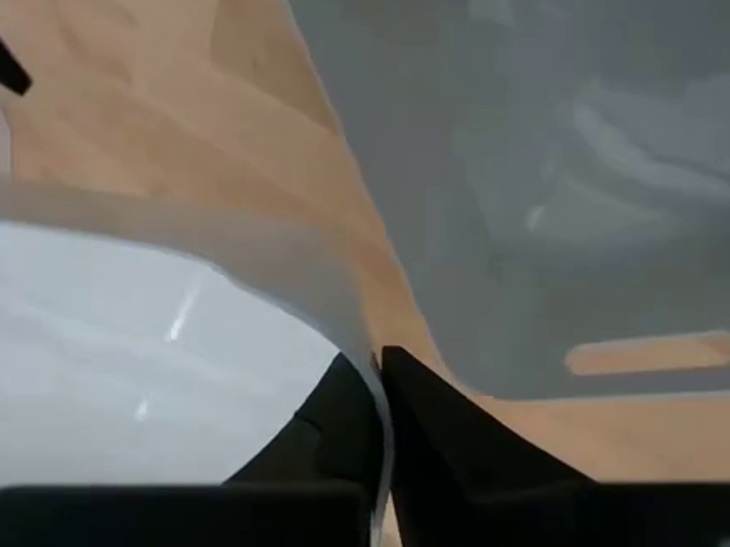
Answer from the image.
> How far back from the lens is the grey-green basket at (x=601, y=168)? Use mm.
231
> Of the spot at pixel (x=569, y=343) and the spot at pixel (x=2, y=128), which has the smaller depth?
spot at pixel (x=569, y=343)
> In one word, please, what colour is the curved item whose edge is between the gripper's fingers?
White
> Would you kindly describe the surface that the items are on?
A light wooden surface
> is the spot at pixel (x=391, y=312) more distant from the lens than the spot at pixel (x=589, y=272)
yes
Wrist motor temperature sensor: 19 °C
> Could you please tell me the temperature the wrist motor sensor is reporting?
The wrist motor temperature sensor reads 19 °C.
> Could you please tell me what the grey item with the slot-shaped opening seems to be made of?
Smooth plastic
